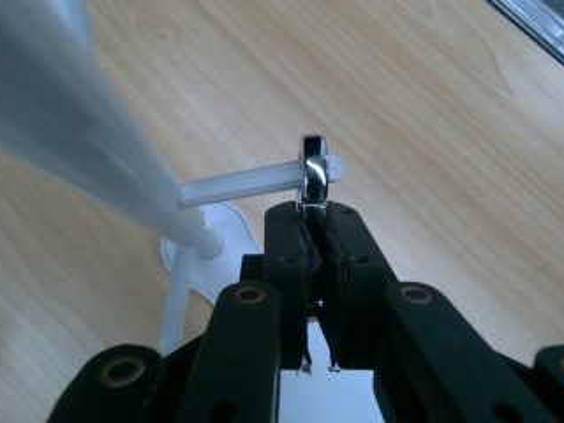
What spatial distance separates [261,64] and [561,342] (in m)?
0.278

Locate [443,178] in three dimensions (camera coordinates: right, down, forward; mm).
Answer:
(113, -23, 269)

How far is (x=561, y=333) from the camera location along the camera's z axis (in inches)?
9.86

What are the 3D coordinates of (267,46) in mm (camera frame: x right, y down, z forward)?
(-11, -123, 285)

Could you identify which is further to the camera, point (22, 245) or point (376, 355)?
point (22, 245)

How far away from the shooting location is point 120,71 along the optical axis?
0.279 metres

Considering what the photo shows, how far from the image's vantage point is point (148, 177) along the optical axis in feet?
0.308

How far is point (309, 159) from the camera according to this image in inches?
3.87

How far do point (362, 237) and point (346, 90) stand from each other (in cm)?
21.5

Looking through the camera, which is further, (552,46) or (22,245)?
(552,46)

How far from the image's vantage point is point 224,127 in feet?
0.893

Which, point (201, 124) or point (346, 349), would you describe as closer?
point (346, 349)

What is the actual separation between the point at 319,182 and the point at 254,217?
0.165 m

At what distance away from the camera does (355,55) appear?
0.937 feet

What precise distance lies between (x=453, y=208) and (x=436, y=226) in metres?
0.018

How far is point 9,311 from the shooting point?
243 millimetres

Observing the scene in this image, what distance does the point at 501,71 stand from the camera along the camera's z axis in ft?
0.937
